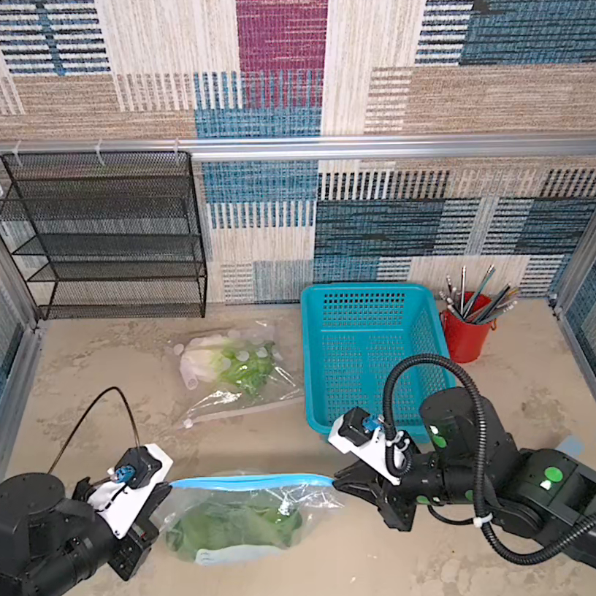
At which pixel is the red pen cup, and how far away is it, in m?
(468, 336), 1.094 m
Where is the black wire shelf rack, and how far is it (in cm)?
(128, 221), 110.0 cm
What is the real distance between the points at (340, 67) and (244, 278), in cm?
47.7
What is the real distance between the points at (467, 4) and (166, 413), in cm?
82.4
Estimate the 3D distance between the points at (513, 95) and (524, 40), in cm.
8.6
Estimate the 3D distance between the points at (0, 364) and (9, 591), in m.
0.794
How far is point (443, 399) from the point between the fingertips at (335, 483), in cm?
20.2
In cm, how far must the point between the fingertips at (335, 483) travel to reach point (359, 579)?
24.6
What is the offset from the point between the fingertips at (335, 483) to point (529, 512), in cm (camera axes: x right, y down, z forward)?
15.4, -1.8, -20.0
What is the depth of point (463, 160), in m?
1.008
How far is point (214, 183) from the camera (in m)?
1.039
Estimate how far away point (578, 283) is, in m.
1.204
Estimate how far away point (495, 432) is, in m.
0.539
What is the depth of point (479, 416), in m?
0.523
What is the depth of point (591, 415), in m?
1.052
